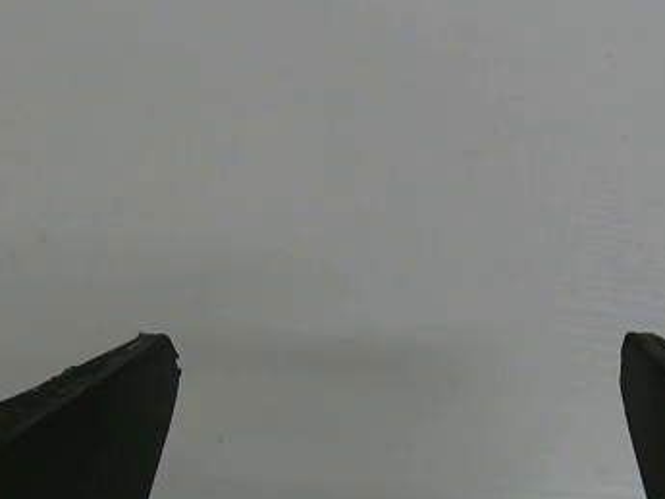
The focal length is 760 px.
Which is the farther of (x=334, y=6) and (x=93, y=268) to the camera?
(x=334, y=6)

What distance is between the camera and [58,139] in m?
0.295

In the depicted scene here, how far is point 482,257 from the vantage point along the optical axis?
0.840 feet

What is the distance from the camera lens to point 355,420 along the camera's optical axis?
0.741ft

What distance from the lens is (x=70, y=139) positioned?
0.295 m

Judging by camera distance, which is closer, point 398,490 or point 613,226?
point 398,490

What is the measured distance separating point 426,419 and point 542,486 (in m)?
0.039

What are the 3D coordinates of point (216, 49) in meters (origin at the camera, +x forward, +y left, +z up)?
(0.320, 0.047, 0.082)

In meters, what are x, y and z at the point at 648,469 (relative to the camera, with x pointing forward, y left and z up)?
(0.128, -0.056, -0.039)

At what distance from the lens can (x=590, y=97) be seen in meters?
0.296

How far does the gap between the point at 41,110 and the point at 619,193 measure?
0.726 feet

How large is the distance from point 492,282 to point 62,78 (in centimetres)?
18.9

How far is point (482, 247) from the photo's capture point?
25.8 centimetres

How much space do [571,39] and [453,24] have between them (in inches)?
2.01

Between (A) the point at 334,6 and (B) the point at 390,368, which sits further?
(A) the point at 334,6

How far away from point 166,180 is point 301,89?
0.065 m

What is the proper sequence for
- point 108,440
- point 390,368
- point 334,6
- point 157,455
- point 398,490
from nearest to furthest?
point 108,440
point 157,455
point 398,490
point 390,368
point 334,6

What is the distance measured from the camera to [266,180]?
280 mm

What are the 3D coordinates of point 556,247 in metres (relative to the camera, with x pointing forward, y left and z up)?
(0.257, -0.078, 0.001)

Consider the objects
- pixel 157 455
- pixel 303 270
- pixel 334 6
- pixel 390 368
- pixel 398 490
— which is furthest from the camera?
pixel 334 6

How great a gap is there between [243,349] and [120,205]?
7.5cm

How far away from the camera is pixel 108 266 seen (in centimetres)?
26.2

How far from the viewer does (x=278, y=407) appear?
0.230 meters
